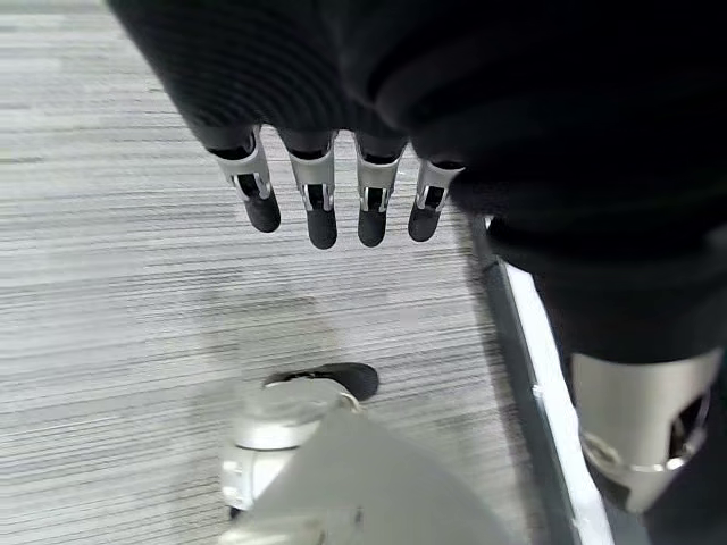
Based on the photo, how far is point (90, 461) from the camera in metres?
0.48

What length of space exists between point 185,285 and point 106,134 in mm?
274

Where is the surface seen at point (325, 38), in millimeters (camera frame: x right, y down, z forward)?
(-7, -40, 56)

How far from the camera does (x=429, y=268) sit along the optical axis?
627 mm

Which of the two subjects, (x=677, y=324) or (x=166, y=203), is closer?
(x=677, y=324)

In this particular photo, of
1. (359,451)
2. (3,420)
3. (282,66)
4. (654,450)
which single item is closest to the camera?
(282,66)

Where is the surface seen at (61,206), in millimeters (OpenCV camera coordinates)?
(-460, -129, 529)

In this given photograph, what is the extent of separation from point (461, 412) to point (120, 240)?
0.59 m

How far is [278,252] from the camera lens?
1.893 feet

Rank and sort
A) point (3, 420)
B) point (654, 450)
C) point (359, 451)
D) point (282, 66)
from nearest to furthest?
point (282, 66) < point (654, 450) < point (359, 451) < point (3, 420)

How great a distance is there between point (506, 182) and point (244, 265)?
54.7 centimetres

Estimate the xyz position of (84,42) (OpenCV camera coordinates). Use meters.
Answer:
(-0.472, -0.413, 0.579)

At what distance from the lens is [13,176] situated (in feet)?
1.72

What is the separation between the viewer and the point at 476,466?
56.3 cm

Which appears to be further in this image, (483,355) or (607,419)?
(483,355)

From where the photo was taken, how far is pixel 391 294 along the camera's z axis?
600 millimetres

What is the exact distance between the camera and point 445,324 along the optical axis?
0.61m

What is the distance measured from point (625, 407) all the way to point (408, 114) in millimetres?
78

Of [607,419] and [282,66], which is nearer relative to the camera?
[282,66]

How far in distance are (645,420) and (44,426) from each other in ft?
2.15

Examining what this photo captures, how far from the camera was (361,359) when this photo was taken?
56.6cm

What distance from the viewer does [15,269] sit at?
0.50m
